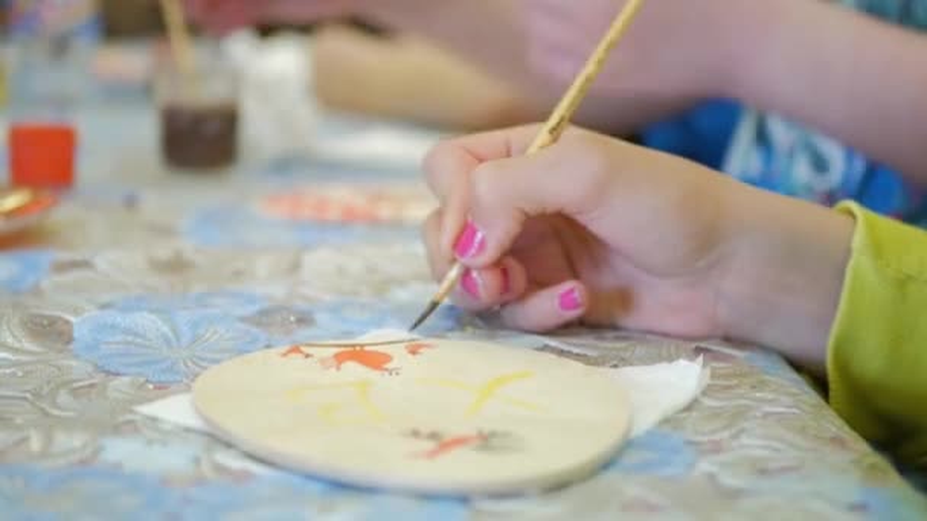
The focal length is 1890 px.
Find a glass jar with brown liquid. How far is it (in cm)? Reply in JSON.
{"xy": [198, 118], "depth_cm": 152.3}
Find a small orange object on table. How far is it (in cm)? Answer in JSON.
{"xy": [41, 154], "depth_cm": 141.4}
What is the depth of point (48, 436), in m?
0.88
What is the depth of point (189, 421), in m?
0.89
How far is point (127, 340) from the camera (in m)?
1.00
